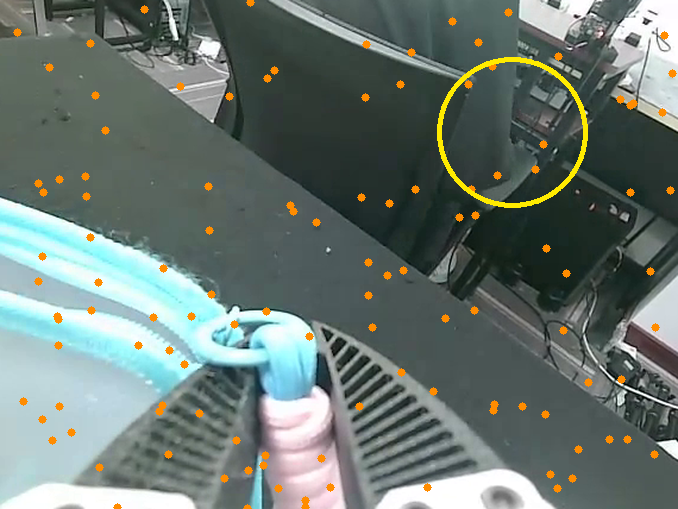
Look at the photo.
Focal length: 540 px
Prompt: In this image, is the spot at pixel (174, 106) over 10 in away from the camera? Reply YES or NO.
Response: YES

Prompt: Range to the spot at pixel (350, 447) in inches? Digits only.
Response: 3.6

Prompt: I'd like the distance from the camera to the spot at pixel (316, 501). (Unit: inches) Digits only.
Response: 4.6

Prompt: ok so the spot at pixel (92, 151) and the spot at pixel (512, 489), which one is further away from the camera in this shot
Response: spot at pixel (92, 151)

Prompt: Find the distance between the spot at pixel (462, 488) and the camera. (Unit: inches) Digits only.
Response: 3.1

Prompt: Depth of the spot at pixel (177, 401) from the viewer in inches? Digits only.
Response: 4.0

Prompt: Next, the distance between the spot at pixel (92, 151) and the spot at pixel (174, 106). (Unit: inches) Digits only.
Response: 4.8

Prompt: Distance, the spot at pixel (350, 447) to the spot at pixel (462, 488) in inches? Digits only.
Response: 0.8

